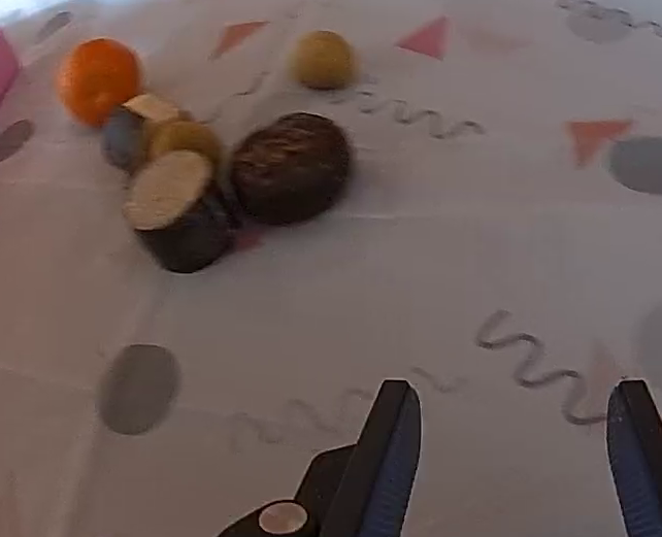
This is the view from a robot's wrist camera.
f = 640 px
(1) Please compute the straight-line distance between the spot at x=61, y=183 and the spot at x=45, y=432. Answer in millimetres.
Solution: The straight-line distance between the spot at x=61, y=183 and the spot at x=45, y=432 is 119 millimetres.
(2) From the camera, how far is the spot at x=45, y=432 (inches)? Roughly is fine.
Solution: The camera sees the spot at x=45, y=432 at a depth of 8 inches.
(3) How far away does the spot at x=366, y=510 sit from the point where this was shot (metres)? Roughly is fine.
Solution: The range from the camera to the spot at x=366, y=510 is 0.09 metres.
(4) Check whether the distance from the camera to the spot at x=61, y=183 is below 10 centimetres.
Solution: no
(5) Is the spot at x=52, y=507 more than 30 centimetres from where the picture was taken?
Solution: no
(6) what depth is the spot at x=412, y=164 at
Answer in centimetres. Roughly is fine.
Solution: The estimated depth of the spot at x=412, y=164 from the camera is 22 centimetres.
